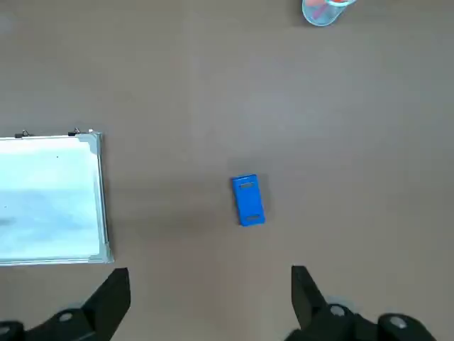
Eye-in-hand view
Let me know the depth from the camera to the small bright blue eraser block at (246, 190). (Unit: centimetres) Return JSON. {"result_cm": 59.0}
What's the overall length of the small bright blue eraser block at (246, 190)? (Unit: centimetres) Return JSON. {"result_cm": 10.9}
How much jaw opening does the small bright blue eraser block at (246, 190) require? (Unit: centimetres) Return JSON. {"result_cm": 5.2}
